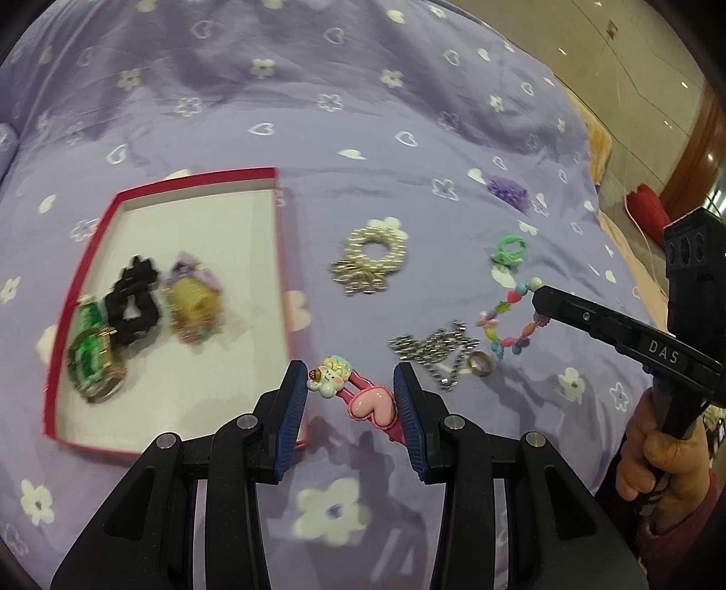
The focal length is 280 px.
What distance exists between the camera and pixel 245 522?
0.137ft

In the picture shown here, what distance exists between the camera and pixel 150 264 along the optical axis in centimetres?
19.9

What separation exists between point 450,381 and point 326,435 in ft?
0.340

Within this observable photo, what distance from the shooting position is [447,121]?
46.7cm

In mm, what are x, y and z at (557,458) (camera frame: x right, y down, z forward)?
(58, 45, 53)

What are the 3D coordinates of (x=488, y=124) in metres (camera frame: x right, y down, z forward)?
(0.301, -0.380, 0.469)

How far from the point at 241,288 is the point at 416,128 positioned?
44.4cm

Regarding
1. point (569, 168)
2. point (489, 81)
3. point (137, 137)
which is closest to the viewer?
point (137, 137)

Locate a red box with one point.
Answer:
[91,254]

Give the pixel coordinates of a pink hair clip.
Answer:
(358,395)

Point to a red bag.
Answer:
(646,209)

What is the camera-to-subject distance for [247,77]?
337 mm

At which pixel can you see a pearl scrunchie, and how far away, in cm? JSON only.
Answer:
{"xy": [370, 258], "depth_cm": 25.5}

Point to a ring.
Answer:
(479, 363)

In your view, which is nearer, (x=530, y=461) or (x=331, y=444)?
(x=530, y=461)

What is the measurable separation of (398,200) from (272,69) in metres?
0.335

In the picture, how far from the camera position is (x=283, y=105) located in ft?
1.247

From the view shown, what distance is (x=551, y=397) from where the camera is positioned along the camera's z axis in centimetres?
19.3

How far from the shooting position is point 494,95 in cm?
43.7

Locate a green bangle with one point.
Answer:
[92, 363]

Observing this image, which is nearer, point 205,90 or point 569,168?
point 205,90

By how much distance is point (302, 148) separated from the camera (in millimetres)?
347

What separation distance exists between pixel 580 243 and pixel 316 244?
628 millimetres
